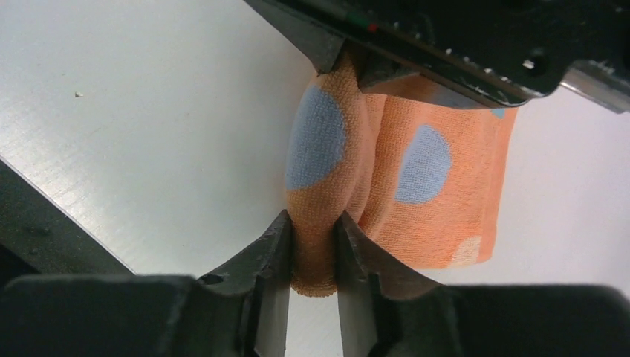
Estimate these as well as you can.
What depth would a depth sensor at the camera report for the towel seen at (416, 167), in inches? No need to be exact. 7 inches.
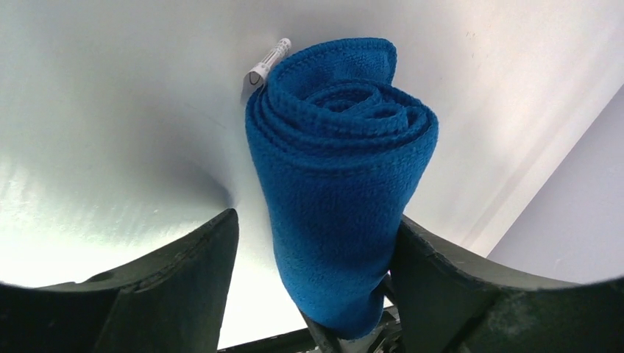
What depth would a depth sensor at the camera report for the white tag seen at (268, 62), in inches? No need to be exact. 5 inches.
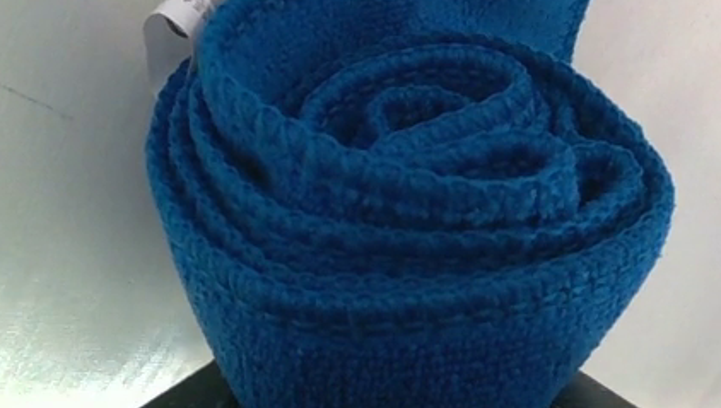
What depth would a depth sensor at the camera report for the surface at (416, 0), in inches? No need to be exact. 4 inches.
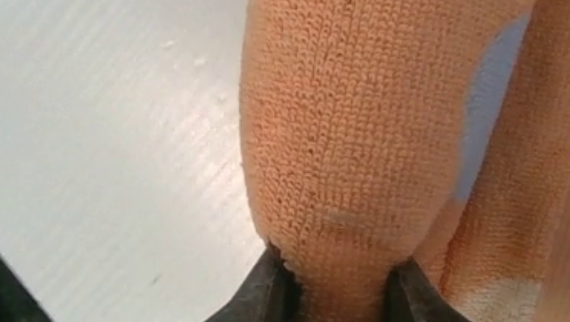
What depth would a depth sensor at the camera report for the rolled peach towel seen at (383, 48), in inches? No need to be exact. 4 inches.
